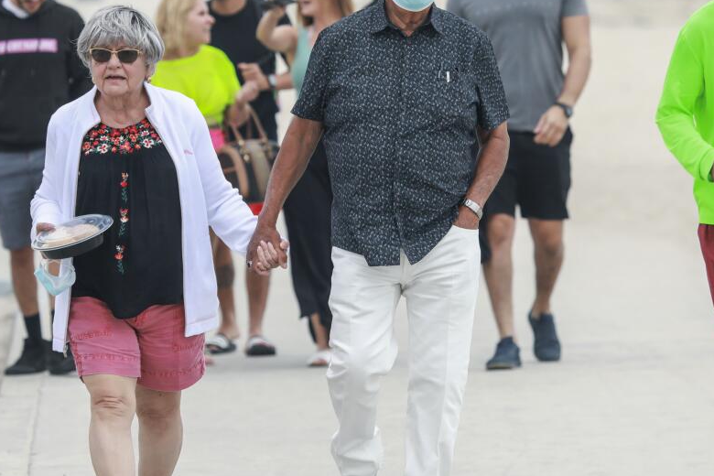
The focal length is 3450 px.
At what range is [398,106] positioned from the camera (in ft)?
32.0

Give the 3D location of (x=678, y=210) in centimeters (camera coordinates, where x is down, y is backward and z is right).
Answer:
(-23, -2930, 273)

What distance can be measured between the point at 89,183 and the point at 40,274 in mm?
356

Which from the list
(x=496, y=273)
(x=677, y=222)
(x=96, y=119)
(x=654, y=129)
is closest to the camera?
(x=96, y=119)

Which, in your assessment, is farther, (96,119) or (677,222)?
(677,222)

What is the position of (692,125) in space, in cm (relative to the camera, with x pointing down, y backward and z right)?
(-35, -1081, 105)

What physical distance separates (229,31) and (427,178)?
697cm

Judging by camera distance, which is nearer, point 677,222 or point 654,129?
point 677,222

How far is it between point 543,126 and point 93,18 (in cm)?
589

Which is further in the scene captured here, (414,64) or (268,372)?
(268,372)

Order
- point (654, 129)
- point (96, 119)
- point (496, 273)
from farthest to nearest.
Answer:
point (654, 129) → point (496, 273) → point (96, 119)

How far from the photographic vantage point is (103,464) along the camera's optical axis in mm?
9408

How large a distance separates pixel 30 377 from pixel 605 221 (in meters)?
13.1

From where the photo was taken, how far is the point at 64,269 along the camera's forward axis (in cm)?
944

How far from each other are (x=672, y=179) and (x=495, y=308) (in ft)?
59.2

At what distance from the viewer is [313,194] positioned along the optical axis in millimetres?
15678

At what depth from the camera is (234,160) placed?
15.5m

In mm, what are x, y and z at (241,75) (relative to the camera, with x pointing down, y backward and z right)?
(-777, -16495, -554)

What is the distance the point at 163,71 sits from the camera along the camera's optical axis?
15409 millimetres

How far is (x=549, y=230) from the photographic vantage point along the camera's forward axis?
16.0 m

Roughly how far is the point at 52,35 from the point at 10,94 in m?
0.33

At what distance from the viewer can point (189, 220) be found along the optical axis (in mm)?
9710

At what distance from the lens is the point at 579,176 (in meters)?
34.4
